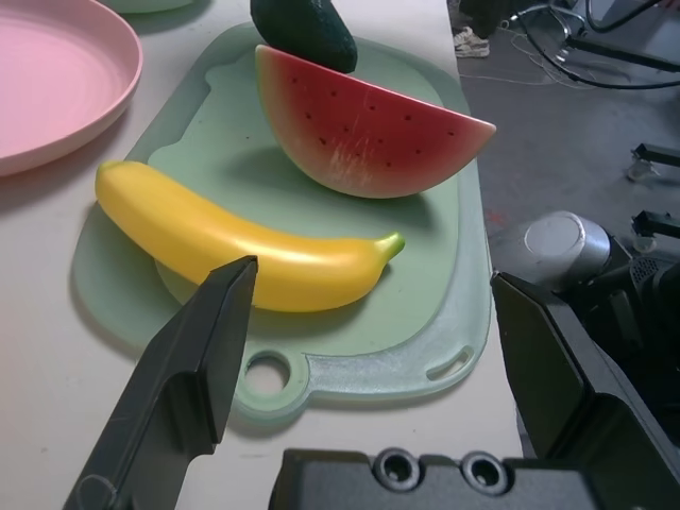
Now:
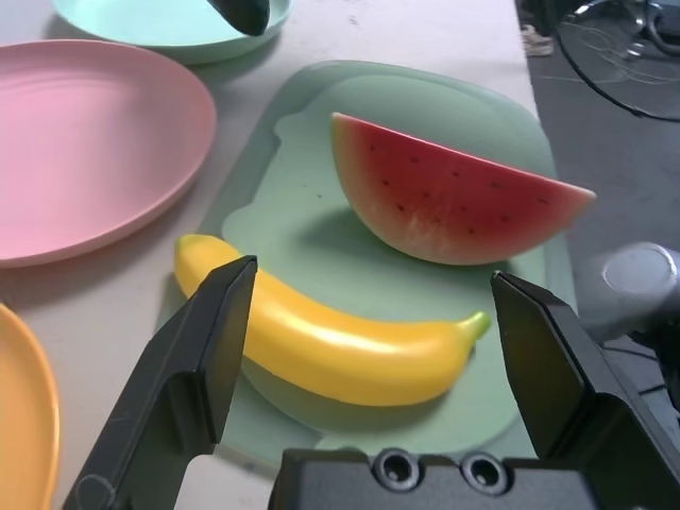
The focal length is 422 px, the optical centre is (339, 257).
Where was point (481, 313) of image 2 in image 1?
[397, 235]
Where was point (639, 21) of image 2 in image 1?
[565, 30]
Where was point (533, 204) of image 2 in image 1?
[443, 136]
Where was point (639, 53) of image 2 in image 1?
[564, 59]
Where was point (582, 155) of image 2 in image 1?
[515, 150]
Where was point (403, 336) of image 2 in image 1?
[320, 247]
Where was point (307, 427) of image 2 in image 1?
hidden
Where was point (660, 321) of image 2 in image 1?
[570, 280]
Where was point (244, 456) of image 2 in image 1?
hidden
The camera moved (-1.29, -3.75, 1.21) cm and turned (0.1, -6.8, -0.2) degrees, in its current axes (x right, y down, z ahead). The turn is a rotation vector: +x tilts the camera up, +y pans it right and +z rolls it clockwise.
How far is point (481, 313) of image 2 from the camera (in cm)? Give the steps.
Same point in image 1: (397, 235)
Lens distortion: small
With the camera's turn undone = (397, 235) rotated by (-0.1, 6.8, 0.2) degrees = (449, 236)
Parallax in y = 236 - 313 = -77 px
Pixels from centre = 236 - 257 = -21 px
Depth = (focal length · move down - pixels from centre · move ahead) / parallax = (422 · (-3.75) - (-21) · 1.21) / (-77) = (-1582.5 - (-25.41)) / (-77) = -1557.09 / (-77) = 20.2 cm
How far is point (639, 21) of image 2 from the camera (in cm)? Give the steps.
Same point in image 1: (565, 30)
Lens distortion: small
With the camera's turn undone = (565, 30) rotated by (-0.1, 6.8, 0.2) degrees = (635, 15)
Parallax in y = 15 - 21 = -6 px, too small to triangulate
Depth ≈ 218.8 cm
